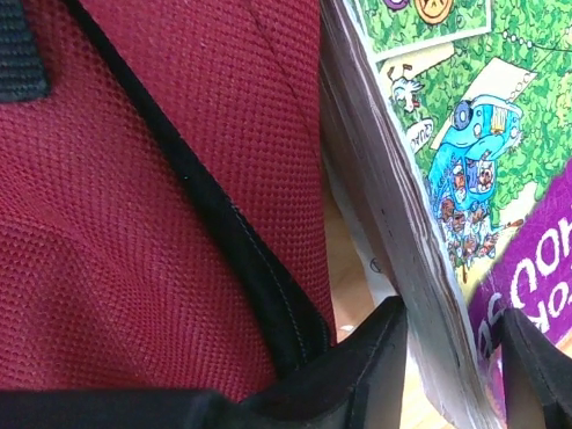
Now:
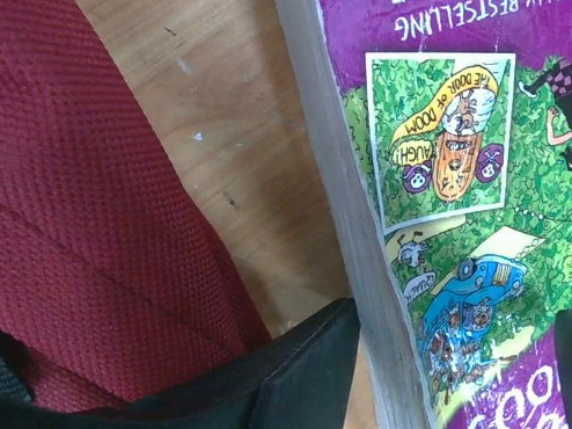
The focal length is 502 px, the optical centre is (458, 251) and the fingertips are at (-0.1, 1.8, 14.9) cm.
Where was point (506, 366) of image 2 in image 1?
[515, 233]
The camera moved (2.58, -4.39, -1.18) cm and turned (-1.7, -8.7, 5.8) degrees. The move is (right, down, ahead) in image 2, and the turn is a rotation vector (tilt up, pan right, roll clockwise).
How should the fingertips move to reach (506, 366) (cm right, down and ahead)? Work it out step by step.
Same point in image 1: (515, 233)
Lens distortion: small
Corrected for the turn = (515, 233) rotated by (1.7, 8.7, -5.8) degrees = (591, 208)
Shift in y = 208 − 366 = -158 px
Pixels from centre = 208 − 251 = -43 px
Depth = (focal length × move down − pixels from centre × move ahead) ÷ shift = (502 × (-4.39) − (-43) × (-1.18)) ÷ (-158) = (-2203.78 − 50.74) ÷ (-158) = -2254.52 ÷ (-158) = 14.3 cm
Right of the camera = (x − centre x) × depth ÷ focal length = (506 − 458) × 14.3 ÷ 502 = 1.4 cm
Down from the camera = (y − centre y) × depth ÷ focal length = (366 − 251) × 14.3 ÷ 502 = 3.3 cm
From the fingertips = (right, down, depth) − fingertips = (1.4, 3.3, 14.3) − (-0.1, 1.8, 14.9) = (1.5, 1.5, -0.6) cm
Between the fingers? yes
